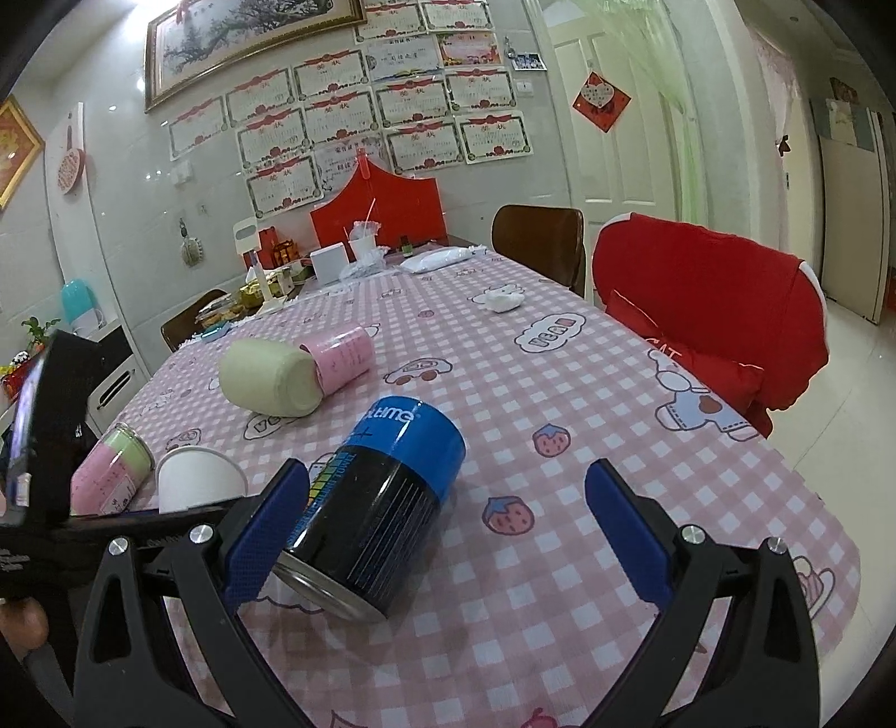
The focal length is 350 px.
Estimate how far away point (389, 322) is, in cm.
49.1
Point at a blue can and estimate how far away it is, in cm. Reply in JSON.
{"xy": [378, 496], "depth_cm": 14.0}
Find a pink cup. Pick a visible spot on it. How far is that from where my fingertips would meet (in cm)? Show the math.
Where the fingertips would meet: at (448, 461), depth ≈ 12.9 cm
Pink cup: at (343, 352), depth ≈ 32.8 cm
Ahead = object depth − fingertip depth = 32.8 − 12.9 = 19.9 cm
Right of the fingertips ≈ -10.1 cm
Down from the fingertips ≈ -5.0 cm
Straight-line distance = √(ahead² + right² + down²) = √(19.9² + (-10.1)² + (-5.0)²) = 22.9 cm
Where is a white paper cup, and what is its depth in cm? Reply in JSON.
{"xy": [365, 243], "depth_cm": 84.6}
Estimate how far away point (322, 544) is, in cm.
11.7
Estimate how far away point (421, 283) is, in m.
0.633
